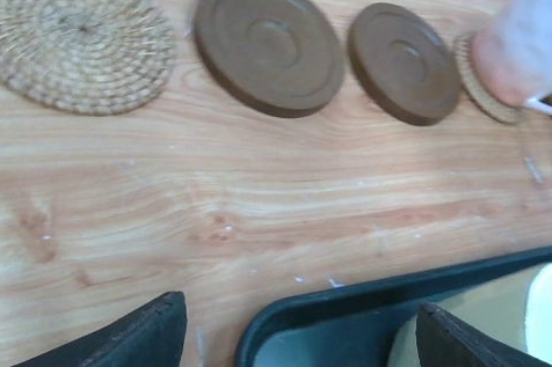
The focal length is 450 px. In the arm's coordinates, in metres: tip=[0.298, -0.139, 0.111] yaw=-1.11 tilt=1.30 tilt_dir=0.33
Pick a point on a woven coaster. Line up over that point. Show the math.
Woven coaster: at (66, 38)
Going straight down, the gripper lands at: (215, 352)
Gap right in the picture ≈ -0.104 m
Gap up in the picture ≈ 0.158 m
Picture right, in the arm's axes = (cos(yaw), sin(yaw)) = (cos(-1.11), sin(-1.11)) = (0.445, -0.896)
Picture up, in the arm's axes = (-sin(yaw), cos(yaw)) = (0.896, 0.445)
Move = gap right × picture right + gap up × picture up = -0.104 × (0.445, -0.896) + 0.158 × (0.896, 0.445) = (0.095, 0.163) m
Goal = tip + move = (0.298, -0.139) + (0.095, 0.163) = (0.393, 0.024) m
Distance to move = √(0.095² + 0.163²) = 0.189 m
Lined up to begin with (within 0.02 m)? 0.189 ≥ 0.02, so no
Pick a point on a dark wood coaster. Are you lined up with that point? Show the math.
Dark wood coaster: at (268, 44)
Going straight down, the gripper lands at: (215, 352)
Gap right in the picture ≈ 0.011 m
Gap up in the picture ≈ 0.206 m
Picture right, in the arm's axes = (cos(yaw), sin(yaw)) = (cos(-1.11), sin(-1.11)) = (0.445, -0.896)
Picture up, in the arm's axes = (-sin(yaw), cos(yaw)) = (0.896, 0.445)
Move = gap right × picture right + gap up × picture up = 0.011 × (0.445, -0.896) + 0.206 × (0.896, 0.445) = (0.189, 0.082) m
Goal = tip + move = (0.298, -0.139) + (0.189, 0.082) = (0.487, -0.057) m
Distance to move = √(0.189² + 0.082²) = 0.206 m
Lined up (within 0.02 m)? 0.206 ≥ 0.02, so no
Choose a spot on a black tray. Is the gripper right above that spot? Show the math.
Black tray: at (258, 357)
Going straight down, the gripper lands at: (215, 352)
Gap right in the picture ≈ 0.022 m
Gap up in the picture ≈ 0.000 m
Picture right, in the arm's axes = (cos(yaw), sin(yaw)) = (cos(-1.11), sin(-1.11)) = (0.445, -0.896)
Picture up, in the arm's axes = (-sin(yaw), cos(yaw)) = (0.896, 0.445)
Move = gap right × picture right + gap up × picture up = 0.022 × (0.445, -0.896) + 0.000 × (0.896, 0.445) = (0.010, -0.020) m
Goal = tip + move = (0.298, -0.139) + (0.010, -0.020) = (0.308, -0.159) m
Distance to move = √(0.010² + (-0.020)²) = 0.022 m
Lined up (within 0.02 m)? 0.022 ≥ 0.02, so no
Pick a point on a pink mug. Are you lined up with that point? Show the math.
Pink mug: at (532, 41)
Going straight down, the gripper lands at: (215, 352)
Gap right in the picture ≈ 0.210 m
Gap up in the picture ≈ 0.255 m
Picture right, in the arm's axes = (cos(yaw), sin(yaw)) = (cos(-1.11), sin(-1.11)) = (0.445, -0.896)
Picture up, in the arm's axes = (-sin(yaw), cos(yaw)) = (0.896, 0.445)
Move = gap right × picture right + gap up × picture up = 0.210 × (0.445, -0.896) + 0.255 × (0.896, 0.445) = (0.322, -0.075) m
Goal = tip + move = (0.298, -0.139) + (0.322, -0.075) = (0.620, -0.214) m
Distance to move = √(0.322² + (-0.075)²) = 0.331 m
Lined up (within 0.02 m)? 0.331 ≥ 0.02, so no
